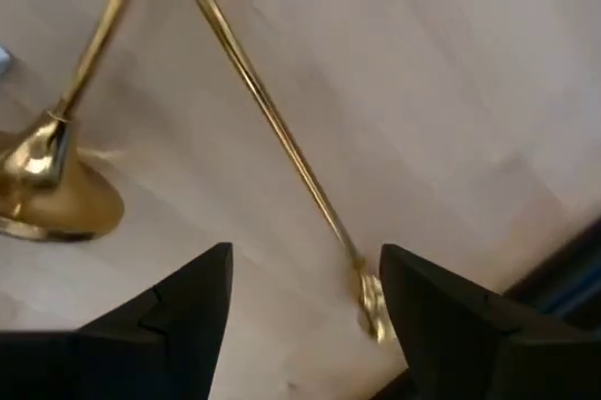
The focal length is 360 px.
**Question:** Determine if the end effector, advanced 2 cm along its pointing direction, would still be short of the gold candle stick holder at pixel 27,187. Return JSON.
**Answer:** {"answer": true}

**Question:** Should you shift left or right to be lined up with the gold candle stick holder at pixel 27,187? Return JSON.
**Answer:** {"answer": "left"}

